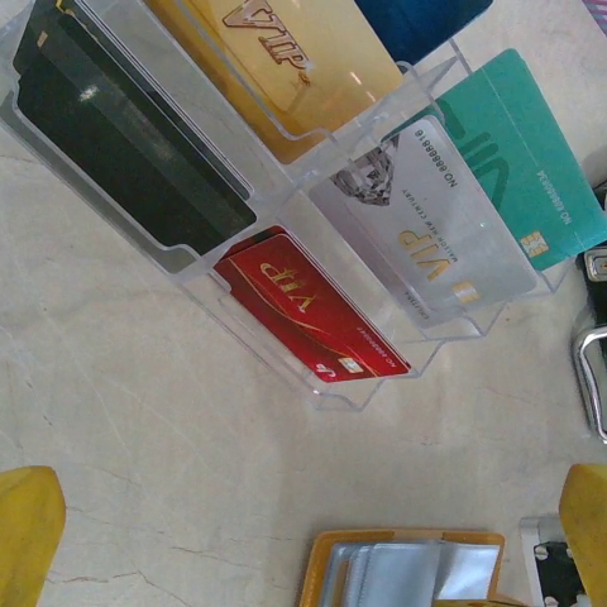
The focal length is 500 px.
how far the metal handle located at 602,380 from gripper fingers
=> The metal handle located at 602,380 is 403 mm away.
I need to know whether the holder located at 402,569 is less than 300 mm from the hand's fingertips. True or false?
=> True
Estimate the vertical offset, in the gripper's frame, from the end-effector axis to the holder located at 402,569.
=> For the arm to point straight at the holder located at 402,569, its up/down shift in the gripper's frame is 185 mm down.
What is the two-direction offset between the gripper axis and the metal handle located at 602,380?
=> It's 247 mm right and 164 mm down in the gripper's frame.
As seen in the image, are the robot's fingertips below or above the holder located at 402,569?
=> In the image, the robot's fingertips are above the holder located at 402,569.
